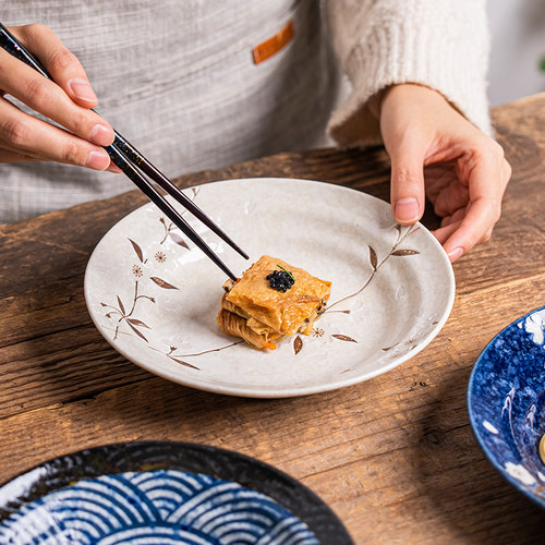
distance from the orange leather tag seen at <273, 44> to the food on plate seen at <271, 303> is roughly 30 cm
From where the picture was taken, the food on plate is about 49 cm away.
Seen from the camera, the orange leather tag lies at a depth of 72 cm.
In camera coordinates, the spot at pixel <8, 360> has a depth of 50 cm.
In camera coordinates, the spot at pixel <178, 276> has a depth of 54 cm.
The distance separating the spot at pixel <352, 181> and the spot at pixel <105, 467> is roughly 29 cm.
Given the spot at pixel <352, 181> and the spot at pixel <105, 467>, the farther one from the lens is the spot at pixel <352, 181>.
